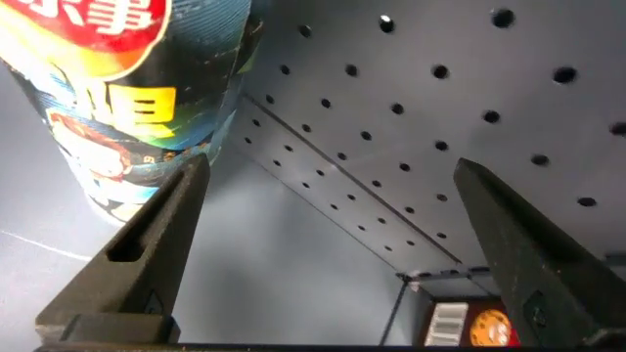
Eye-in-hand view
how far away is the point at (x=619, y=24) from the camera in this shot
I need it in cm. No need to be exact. 8
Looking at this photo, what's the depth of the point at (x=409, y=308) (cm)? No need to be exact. 23
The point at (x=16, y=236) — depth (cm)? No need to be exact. 17
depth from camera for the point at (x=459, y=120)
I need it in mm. 122
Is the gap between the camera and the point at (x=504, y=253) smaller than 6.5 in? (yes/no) Yes
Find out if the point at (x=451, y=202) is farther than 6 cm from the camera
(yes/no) Yes
